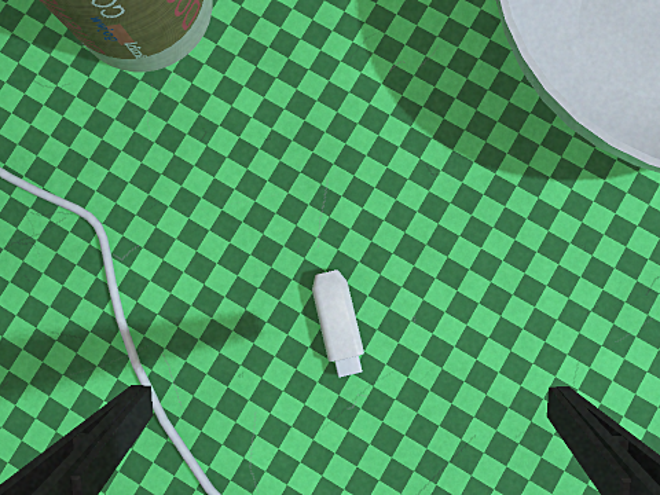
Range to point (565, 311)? around 27 cm
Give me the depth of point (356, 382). around 27 cm
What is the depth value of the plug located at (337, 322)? around 27 cm
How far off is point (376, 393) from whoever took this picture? around 27 cm
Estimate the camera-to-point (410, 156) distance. around 28 cm
